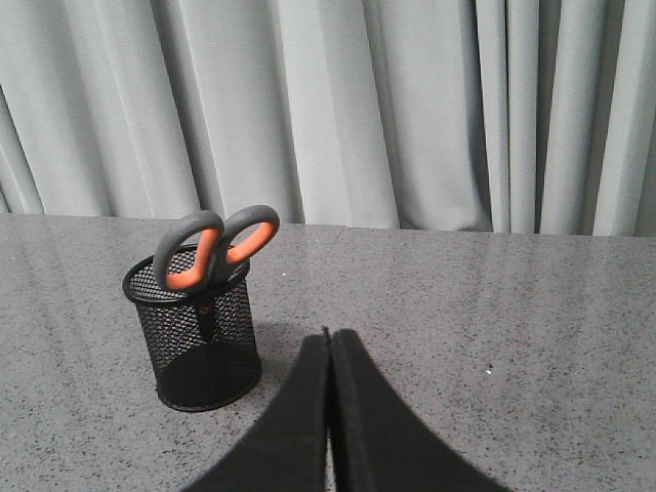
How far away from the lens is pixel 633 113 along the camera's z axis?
528 millimetres

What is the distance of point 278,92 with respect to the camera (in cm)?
65.5

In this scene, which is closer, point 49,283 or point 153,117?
point 49,283

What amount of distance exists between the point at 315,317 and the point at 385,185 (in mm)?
241

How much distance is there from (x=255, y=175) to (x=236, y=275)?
352 mm

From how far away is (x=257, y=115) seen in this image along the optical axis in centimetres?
65.3

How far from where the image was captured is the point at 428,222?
2.233 ft

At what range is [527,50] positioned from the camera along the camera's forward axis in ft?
1.767

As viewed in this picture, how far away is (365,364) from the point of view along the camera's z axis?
0.095 metres

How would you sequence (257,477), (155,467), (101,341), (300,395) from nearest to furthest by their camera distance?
(257,477) → (300,395) → (155,467) → (101,341)

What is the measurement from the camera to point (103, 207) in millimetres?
782

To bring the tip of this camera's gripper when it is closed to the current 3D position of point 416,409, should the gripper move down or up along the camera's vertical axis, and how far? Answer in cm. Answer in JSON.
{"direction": "down", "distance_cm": 9.0}

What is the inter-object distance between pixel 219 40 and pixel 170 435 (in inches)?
18.20

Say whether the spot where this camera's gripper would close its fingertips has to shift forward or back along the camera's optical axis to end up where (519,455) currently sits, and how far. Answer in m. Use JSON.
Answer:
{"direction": "forward", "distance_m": 0.195}

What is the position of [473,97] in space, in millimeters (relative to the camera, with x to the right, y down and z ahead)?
(167, -163, 596)

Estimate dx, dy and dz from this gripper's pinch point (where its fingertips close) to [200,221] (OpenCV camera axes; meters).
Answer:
(-0.072, -0.039, 0.153)

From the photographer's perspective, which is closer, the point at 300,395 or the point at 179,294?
the point at 300,395

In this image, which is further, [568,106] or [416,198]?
[416,198]

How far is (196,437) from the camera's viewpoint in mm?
344

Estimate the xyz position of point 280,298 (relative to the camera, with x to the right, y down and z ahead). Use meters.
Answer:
(-0.052, 0.064, 0.504)

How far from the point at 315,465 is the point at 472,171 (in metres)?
0.603

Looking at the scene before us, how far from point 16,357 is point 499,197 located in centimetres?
52.7

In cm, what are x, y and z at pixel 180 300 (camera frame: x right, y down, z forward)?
(-9.6, 4.2, 32.0)

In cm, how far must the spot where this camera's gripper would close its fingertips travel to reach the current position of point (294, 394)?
3.3

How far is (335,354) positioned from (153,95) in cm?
64.6

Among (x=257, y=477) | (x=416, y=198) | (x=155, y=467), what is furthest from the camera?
(x=416, y=198)

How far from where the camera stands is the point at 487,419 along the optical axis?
1.117 ft
